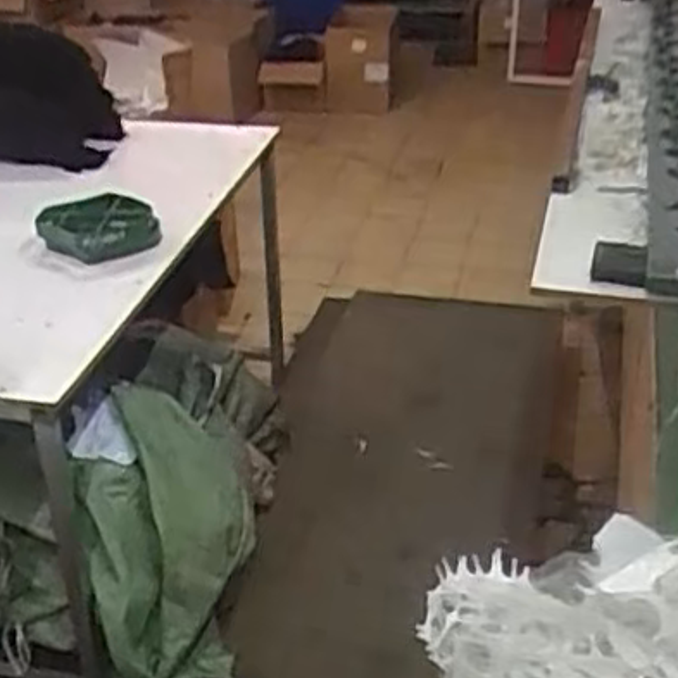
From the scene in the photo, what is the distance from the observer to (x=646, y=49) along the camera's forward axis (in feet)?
6.49

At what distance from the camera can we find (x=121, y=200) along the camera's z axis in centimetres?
213.5

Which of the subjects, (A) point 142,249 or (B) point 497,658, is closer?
(B) point 497,658

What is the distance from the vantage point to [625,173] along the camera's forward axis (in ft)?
5.18

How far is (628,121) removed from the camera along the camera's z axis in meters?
1.81

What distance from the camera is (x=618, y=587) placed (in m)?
1.15

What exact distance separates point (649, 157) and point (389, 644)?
0.99 meters

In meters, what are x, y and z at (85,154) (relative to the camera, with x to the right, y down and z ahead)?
(-0.613, -0.445, 2.557)

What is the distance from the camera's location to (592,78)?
6.141 ft

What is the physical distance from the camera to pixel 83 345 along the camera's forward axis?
5.733 feet

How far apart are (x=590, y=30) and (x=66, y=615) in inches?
57.22

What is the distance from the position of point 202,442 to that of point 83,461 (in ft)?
0.76

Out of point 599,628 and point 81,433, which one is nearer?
point 599,628

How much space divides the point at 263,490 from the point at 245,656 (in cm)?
44.1

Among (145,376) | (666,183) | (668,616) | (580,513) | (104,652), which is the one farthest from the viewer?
(580,513)

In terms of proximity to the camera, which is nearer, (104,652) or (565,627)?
(565,627)

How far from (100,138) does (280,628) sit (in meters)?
1.29

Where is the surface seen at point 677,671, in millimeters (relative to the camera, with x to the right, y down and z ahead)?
(340, 335, 1063)

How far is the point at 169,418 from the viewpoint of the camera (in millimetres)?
1993

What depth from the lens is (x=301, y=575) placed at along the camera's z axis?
2160mm

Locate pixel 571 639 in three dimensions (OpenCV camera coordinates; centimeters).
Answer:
(24.9, 32.1, 112.8)

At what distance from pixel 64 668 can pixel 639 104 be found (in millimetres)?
1436

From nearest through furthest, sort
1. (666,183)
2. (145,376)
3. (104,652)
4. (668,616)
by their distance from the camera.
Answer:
(668,616), (666,183), (104,652), (145,376)
